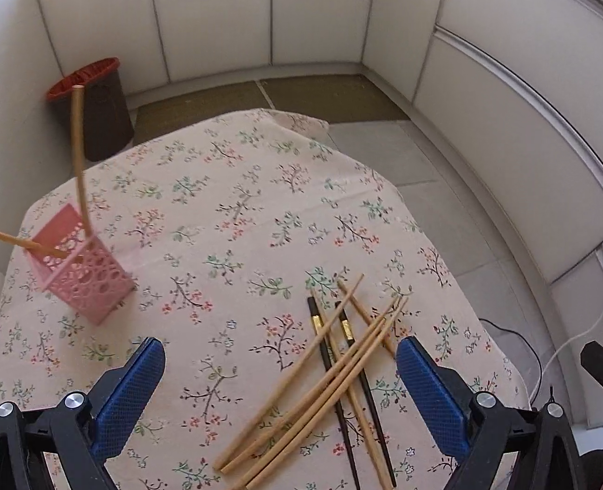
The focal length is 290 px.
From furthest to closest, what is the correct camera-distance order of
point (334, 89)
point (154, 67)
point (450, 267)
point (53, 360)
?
point (334, 89) > point (154, 67) > point (450, 267) > point (53, 360)

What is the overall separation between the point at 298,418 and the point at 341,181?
0.970 feet

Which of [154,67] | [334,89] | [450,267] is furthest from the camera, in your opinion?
[334,89]

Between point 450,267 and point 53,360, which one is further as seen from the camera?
point 450,267

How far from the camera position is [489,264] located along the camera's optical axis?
25.53 inches

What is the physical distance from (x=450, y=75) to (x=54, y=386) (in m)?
1.09

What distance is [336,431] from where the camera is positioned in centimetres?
21.8

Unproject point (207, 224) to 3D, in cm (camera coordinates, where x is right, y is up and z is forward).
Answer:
(-11.2, 2.5, 33.1)

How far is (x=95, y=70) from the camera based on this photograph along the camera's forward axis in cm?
65.1

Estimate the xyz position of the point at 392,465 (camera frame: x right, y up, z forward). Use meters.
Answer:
(0.090, -0.203, 0.199)

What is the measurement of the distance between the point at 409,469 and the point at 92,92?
1.02 m

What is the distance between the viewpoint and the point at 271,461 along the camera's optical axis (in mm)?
196

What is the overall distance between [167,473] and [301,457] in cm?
12.8

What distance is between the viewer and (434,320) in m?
0.28

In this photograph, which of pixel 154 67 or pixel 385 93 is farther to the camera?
pixel 385 93

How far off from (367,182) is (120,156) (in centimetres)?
38.3

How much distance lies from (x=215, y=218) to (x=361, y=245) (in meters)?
0.18

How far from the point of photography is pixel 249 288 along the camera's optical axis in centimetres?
28.9

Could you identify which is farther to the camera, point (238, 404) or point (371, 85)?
point (371, 85)

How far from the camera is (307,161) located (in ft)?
1.30

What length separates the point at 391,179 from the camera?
77.9 cm

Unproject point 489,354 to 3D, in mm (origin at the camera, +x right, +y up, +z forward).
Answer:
(219, -120, 260)

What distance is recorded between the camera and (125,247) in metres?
0.30
